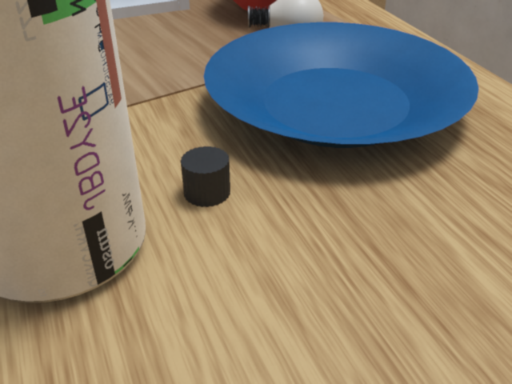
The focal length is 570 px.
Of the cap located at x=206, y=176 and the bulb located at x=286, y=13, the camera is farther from the bulb.
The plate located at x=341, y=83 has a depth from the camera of 322 mm.
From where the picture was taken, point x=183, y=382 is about 173 mm away.
